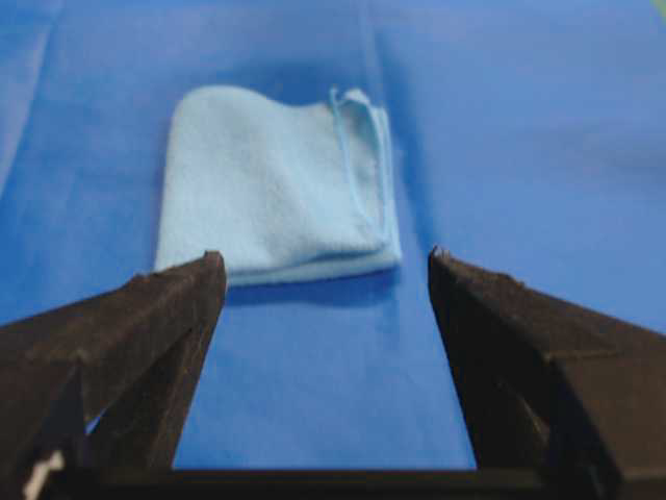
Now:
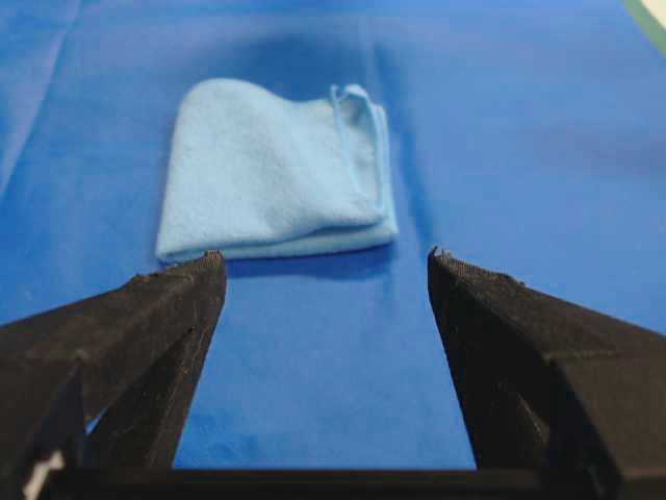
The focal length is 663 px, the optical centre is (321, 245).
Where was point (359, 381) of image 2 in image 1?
[364, 420]
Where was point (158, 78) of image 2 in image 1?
[150, 81]
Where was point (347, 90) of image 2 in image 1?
[347, 96]
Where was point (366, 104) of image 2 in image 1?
[368, 112]
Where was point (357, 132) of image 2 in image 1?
[358, 142]
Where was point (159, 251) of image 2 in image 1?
hidden
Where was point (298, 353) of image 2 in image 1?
[301, 390]
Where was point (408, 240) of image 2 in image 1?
[413, 261]
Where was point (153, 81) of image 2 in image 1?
[145, 85]
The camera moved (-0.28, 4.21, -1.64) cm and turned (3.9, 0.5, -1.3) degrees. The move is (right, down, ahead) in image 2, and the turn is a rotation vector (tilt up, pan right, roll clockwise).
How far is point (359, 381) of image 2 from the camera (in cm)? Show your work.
Match in image 1: (364, 420)
Lens distortion: small
Without the rotation = (364, 420) rotated by (-3.9, -0.5, 1.3) degrees = (354, 470)
Disparity in y = 470 - 381 = 89 px
Pixels from centre = 470 - 245 = 225 px
Depth = (focal length × move down - pixels from centre × move ahead) / disparity = (663 × 4.21 - 225 × (-1.64)) / 89 = (2791.23 - (-369)) / 89 = 3160.23 / 89 = 35.5 cm
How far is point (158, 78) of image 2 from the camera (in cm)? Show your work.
Match in image 1: (150, 81)
Lens distortion: small
Without the rotation = (150, 81) rotated by (-3.9, -0.5, 1.3) degrees = (150, 124)
Disparity in y = 124 - 78 = 46 px
Pixels from centre = 124 - 245 = -121 px
Depth = (focal length × move down - pixels from centre × move ahead) / disparity = (663 × 4.21 - (-121) × (-1.64)) / 46 = (2791.23 - 198.44) / 46 = 2592.79 / 46 = 56.4 cm
